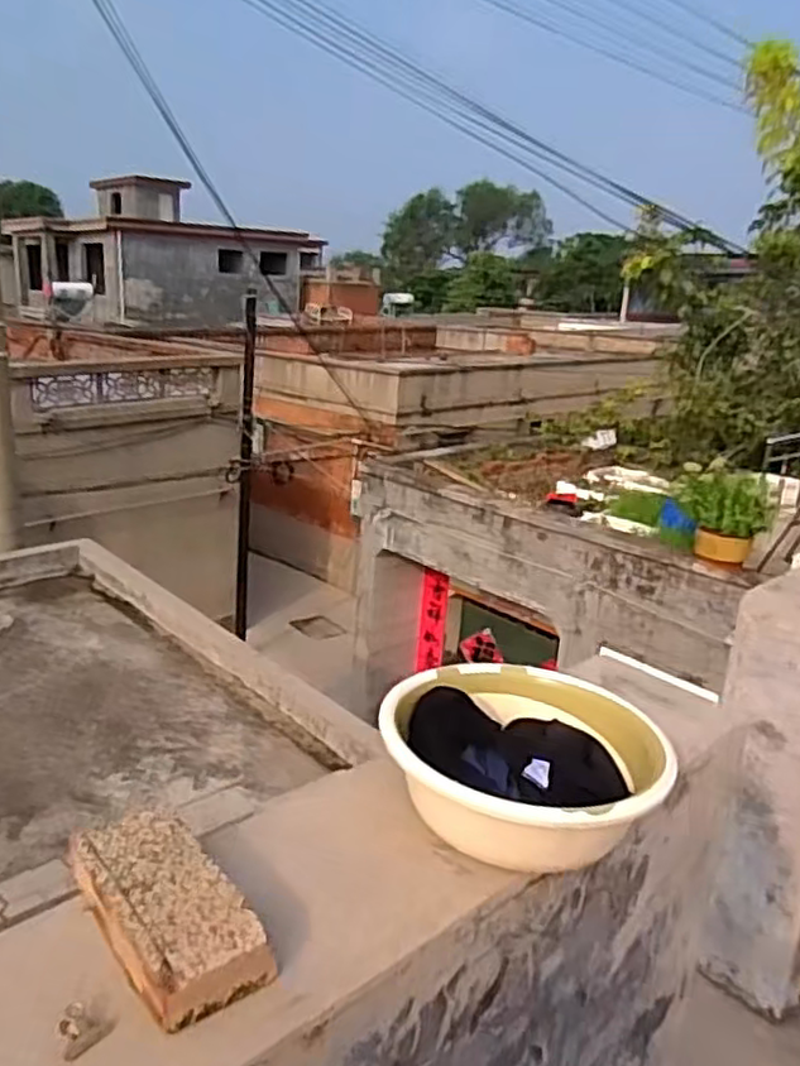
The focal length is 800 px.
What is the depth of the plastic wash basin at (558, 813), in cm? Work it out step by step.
Edge pixels: (377, 722), (677, 781)
Real size ≈ 35.4 cm
Apparent size = sqrt((677 - 377)^2 + (781 - 722)^2) = 306 px
Depth = focal length * real size / apparent size = 800 * 35.4 / 306 = 92.5 cm
